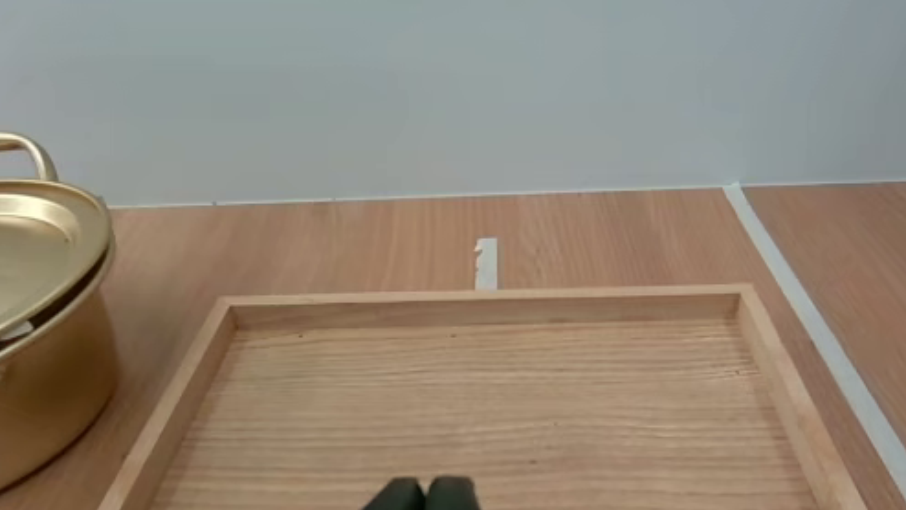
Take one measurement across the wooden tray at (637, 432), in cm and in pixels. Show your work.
Actual span ≈ 26.1 cm
Opposite edges: (122, 467), (836, 450)
Apparent span = sqrt((836 - 122)^2 + (467 - 450)^2) = 714 px
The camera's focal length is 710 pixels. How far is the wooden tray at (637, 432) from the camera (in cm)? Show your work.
Distance from the camera = focal length * actual span / apparent span = 710 * 26.1 / 714 = 26.0 cm
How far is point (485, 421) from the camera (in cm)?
29.1
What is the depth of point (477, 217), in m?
0.453
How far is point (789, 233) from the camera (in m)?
0.424
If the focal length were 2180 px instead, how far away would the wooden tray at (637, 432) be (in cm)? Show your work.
Distance from the camera = focal length * actual span / apparent span = 2180 * 26.1 / 714 = 79.7 cm
